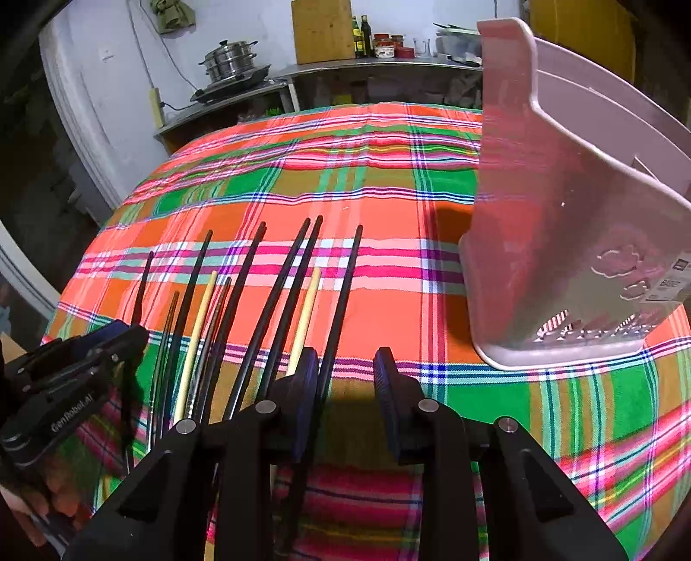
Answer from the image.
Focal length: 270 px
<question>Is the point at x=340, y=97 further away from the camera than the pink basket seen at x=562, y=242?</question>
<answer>yes</answer>
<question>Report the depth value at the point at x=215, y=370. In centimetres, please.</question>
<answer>13.3 centimetres</answer>
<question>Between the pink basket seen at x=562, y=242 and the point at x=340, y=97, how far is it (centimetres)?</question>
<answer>144.8 centimetres</answer>
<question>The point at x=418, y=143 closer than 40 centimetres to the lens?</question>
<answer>yes</answer>
